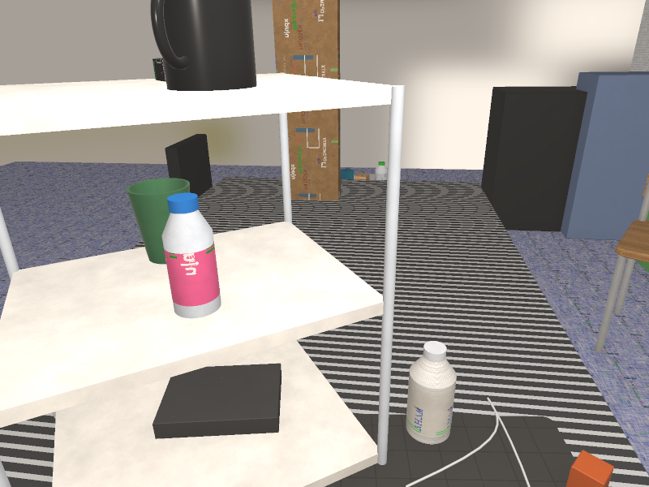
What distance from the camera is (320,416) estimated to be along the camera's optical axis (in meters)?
0.678

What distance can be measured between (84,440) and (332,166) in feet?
3.871

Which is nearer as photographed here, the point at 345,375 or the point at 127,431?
the point at 127,431

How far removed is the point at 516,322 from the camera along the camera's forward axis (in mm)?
927

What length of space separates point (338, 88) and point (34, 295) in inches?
16.97

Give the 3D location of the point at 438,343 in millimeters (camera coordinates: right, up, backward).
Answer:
(155, -136, -630)

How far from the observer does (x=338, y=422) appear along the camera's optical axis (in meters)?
0.668

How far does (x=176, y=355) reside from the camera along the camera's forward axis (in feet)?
1.444

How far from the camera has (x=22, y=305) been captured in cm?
53.1

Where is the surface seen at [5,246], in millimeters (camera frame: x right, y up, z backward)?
(-410, -4, -596)

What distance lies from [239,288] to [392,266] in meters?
0.187

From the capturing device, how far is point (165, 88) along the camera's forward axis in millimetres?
460

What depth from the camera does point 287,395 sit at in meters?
0.721

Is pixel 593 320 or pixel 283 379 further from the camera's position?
pixel 593 320

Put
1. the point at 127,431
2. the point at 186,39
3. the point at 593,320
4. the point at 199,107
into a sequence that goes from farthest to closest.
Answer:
1. the point at 593,320
2. the point at 127,431
3. the point at 186,39
4. the point at 199,107

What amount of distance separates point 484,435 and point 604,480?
153 millimetres

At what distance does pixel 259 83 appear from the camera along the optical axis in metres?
0.500
